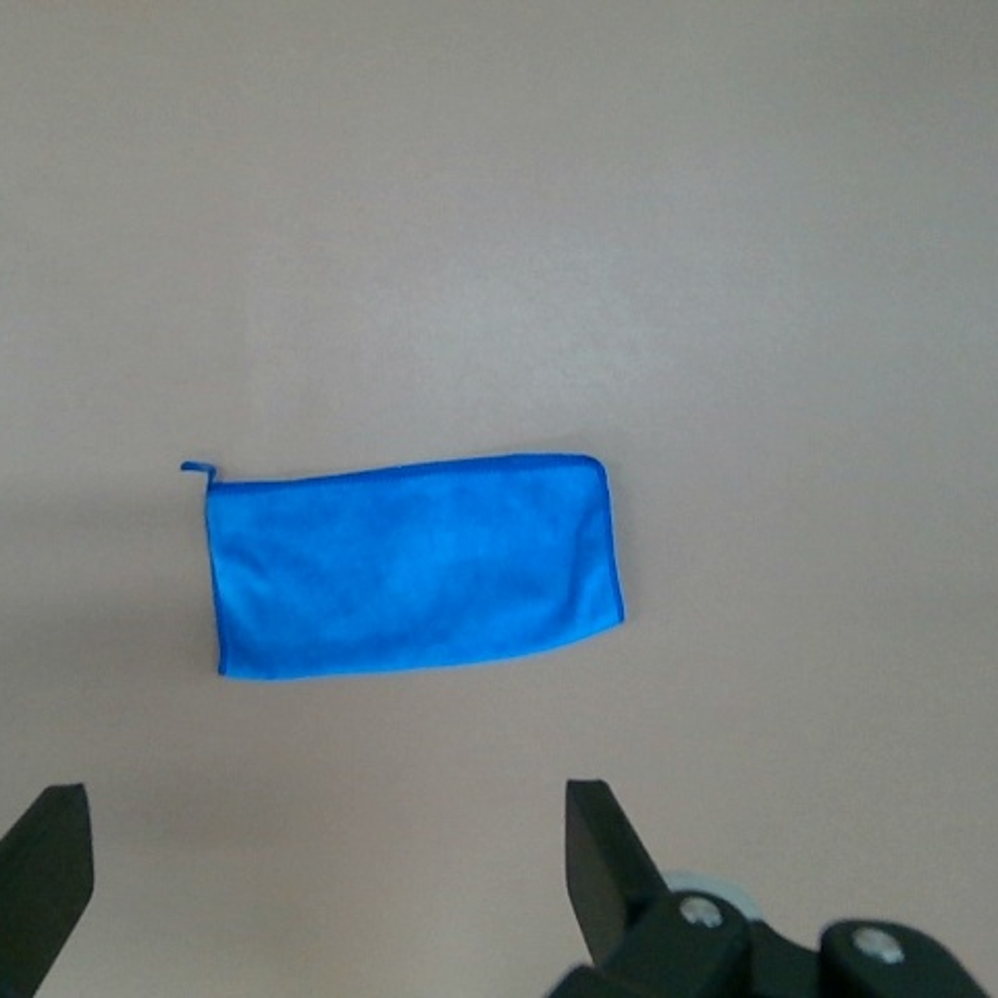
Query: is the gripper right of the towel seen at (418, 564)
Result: No
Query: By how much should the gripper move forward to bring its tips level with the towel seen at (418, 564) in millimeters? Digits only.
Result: 424
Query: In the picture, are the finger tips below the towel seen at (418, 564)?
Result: Yes
